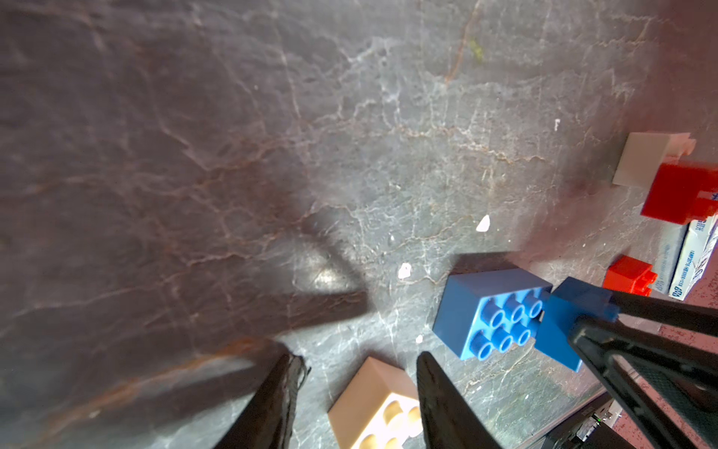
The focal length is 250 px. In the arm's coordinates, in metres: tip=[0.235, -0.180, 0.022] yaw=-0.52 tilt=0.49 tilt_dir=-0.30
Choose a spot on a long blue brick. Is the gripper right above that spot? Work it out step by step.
Long blue brick: pixel (477, 311)
Where the gripper would land: (342, 342)
Offset right in the image ~ 0.056 m
Offset up in the image ~ 0.008 m
Image right, in the arm's axes = (cos(yaw), sin(yaw)) = (cos(-0.52), sin(-0.52)) = (0.868, -0.497)
Image up, in the arm's axes = (-sin(yaw), cos(yaw)) = (0.497, 0.868)
Move = offset right * image right + offset up * image up = 0.056 * (0.868, -0.497) + 0.008 * (0.497, 0.868) = (0.053, -0.021) m
New position = tip + move = (0.235, -0.180) + (0.053, -0.021) = (0.288, -0.201) m
Distance to move = sqrt(0.053**2 + (-0.021)**2) = 0.057 m
Lined up (within 0.02 m)? 0.057 >= 0.02, so no
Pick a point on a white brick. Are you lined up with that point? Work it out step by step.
White brick: pixel (373, 403)
Where the gripper would land: (342, 342)
Offset right in the image ~ 0.007 m
Offset up in the image ~ -0.020 m
Image right, in the arm's axes = (cos(yaw), sin(yaw)) = (cos(-0.52), sin(-0.52)) = (0.868, -0.497)
Image up, in the arm's axes = (-sin(yaw), cos(yaw)) = (0.497, 0.868)
Move = offset right * image right + offset up * image up = 0.007 * (0.868, -0.497) + (-0.020) * (0.497, 0.868) = (-0.004, -0.021) m
New position = tip + move = (0.235, -0.180) + (-0.004, -0.021) = (0.231, -0.201) m
Distance to move = sqrt((-0.004)**2 + (-0.021)**2) = 0.021 m
Lined up (within 0.02 m)? 0.021 >= 0.02, so no
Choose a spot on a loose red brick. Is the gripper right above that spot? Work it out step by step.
Loose red brick: pixel (627, 274)
Where the gripper would land: (342, 342)
Offset right in the image ~ 0.267 m
Offset up in the image ~ -0.038 m, after correcting for the viewing angle (in raw pixels, the point is above the landing spot)
Image right, in the arm's axes = (cos(yaw), sin(yaw)) = (cos(-0.52), sin(-0.52)) = (0.868, -0.497)
Image up, in the arm's axes = (-sin(yaw), cos(yaw)) = (0.497, 0.868)
Move = offset right * image right + offset up * image up = 0.267 * (0.868, -0.497) + (-0.038) * (0.497, 0.868) = (0.213, -0.166) m
New position = tip + move = (0.235, -0.180) + (0.213, -0.166) = (0.448, -0.346) m
Distance to move = sqrt(0.213**2 + (-0.166)**2) = 0.270 m
Lined up (within 0.02 m)? 0.270 >= 0.02, so no
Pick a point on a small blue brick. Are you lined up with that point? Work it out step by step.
Small blue brick: pixel (562, 326)
Where the gripper would land: (342, 342)
Offset right in the image ~ 0.104 m
Offset up in the image ~ -0.008 m, after correcting for the viewing angle (in raw pixels, the point is above the landing spot)
Image right, in the arm's axes = (cos(yaw), sin(yaw)) = (cos(-0.52), sin(-0.52)) = (0.868, -0.497)
Image up, in the arm's axes = (-sin(yaw), cos(yaw)) = (0.497, 0.868)
Move = offset right * image right + offset up * image up = 0.104 * (0.868, -0.497) + (-0.008) * (0.497, 0.868) = (0.086, -0.059) m
New position = tip + move = (0.235, -0.180) + (0.086, -0.059) = (0.321, -0.239) m
Distance to move = sqrt(0.086**2 + (-0.059)**2) = 0.104 m
Lined up (within 0.02 m)? 0.104 >= 0.02, so no
